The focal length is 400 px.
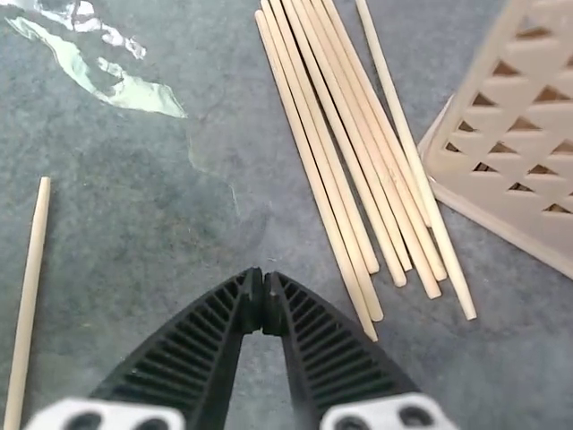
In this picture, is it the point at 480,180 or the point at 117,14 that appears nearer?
the point at 480,180

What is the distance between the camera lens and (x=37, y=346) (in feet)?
0.58

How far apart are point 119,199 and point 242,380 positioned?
106mm

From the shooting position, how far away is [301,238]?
0.20 metres

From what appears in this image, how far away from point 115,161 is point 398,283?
155 mm

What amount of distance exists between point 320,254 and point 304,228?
0.049ft

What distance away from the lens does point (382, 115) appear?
0.22m

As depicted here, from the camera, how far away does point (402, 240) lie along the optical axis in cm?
19.4

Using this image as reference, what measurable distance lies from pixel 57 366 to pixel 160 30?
0.19 meters

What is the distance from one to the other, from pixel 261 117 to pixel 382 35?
91mm

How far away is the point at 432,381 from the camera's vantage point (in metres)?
0.17

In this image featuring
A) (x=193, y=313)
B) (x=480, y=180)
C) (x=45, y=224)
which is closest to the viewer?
(x=193, y=313)

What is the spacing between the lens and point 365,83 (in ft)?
0.73

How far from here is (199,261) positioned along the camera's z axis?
0.19 metres

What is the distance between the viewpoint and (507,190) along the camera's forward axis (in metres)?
0.17

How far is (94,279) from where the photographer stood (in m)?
0.19

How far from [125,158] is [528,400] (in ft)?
0.72

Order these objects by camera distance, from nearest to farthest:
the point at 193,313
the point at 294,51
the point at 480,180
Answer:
the point at 193,313
the point at 480,180
the point at 294,51

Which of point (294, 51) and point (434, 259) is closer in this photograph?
point (434, 259)

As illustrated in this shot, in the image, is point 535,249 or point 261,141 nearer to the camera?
point 535,249

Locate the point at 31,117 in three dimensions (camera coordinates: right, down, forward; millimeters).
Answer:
(-144, -53, 221)

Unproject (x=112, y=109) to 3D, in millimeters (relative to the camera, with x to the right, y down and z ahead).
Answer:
(-100, -58, 222)

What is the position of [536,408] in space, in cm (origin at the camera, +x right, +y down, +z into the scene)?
(10.1, 8.1, 16.8)
